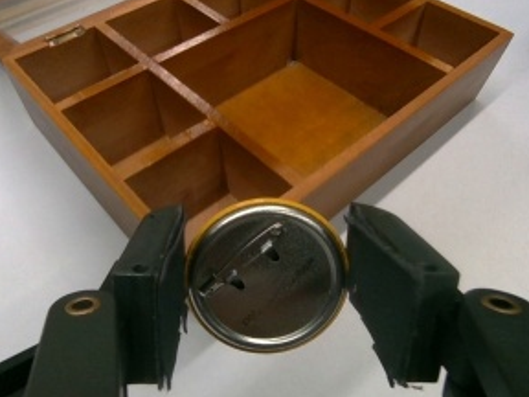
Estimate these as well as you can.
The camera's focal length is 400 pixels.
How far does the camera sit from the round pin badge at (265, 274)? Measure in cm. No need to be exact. about 10 centimeters
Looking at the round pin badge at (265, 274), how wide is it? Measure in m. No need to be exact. about 0.04 meters
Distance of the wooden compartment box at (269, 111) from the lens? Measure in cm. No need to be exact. about 28 centimeters
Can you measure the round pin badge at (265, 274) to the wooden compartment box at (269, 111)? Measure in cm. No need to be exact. about 21 centimeters
